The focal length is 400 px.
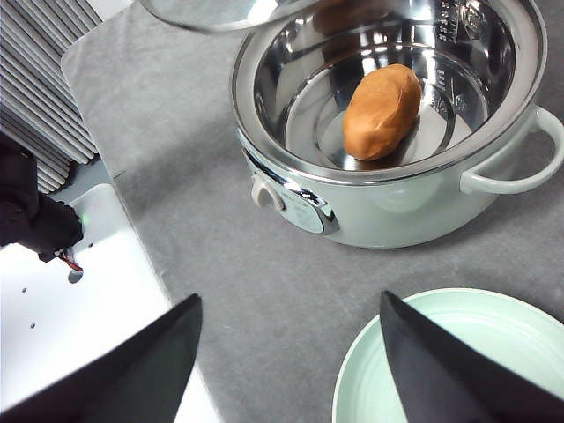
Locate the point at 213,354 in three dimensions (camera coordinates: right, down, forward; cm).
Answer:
(-7.2, 13.7, 37.9)

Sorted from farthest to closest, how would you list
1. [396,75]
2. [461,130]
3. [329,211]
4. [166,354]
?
[461,130] → [396,75] → [329,211] → [166,354]

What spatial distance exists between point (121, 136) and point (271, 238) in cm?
28.1

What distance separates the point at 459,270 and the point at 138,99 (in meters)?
0.48

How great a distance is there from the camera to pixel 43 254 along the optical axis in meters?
0.48

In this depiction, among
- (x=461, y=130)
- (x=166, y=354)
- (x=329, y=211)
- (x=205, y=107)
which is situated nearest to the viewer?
(x=166, y=354)

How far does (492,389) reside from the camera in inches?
2.89

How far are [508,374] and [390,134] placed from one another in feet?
0.91

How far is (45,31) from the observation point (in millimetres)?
1225

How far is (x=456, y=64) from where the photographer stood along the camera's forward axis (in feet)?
1.23

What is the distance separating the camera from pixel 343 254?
0.39 metres

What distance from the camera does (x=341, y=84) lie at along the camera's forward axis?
0.43 meters

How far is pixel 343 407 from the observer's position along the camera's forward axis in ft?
1.04

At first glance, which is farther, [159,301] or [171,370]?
[159,301]

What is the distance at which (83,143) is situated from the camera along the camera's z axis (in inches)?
60.93

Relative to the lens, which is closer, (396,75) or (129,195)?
(396,75)

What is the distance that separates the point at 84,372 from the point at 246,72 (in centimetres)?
31.7

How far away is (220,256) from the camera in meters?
0.42

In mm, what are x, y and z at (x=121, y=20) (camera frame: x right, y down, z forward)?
(-284, -320, 674)

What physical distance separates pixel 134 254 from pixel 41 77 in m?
1.17

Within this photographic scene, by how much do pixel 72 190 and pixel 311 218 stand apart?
5.073 ft

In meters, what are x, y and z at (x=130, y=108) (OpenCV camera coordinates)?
(-0.226, -0.144, 0.569)

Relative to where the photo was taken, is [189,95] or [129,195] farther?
[189,95]
